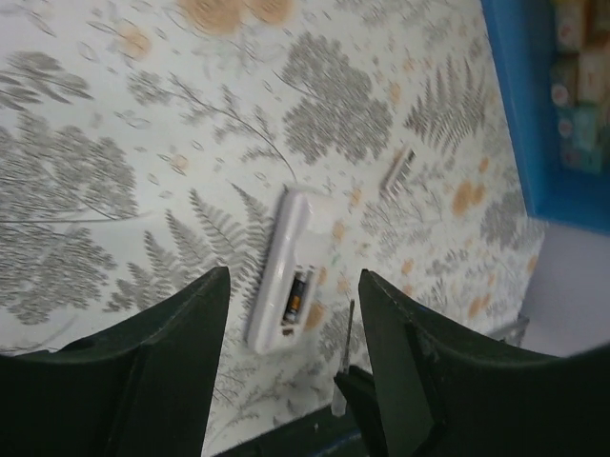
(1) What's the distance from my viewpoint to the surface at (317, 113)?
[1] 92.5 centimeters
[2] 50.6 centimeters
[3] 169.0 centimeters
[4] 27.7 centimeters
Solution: 4
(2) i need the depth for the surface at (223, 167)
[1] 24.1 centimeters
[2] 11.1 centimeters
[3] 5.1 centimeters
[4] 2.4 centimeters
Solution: 1
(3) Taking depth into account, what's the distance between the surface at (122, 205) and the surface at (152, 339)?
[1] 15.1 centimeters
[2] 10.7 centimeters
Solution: 1
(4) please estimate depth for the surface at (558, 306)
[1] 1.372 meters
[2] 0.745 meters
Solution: 2
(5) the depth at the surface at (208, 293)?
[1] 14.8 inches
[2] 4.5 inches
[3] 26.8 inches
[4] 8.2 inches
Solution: 2
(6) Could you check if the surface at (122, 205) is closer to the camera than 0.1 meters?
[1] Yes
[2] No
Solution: 2
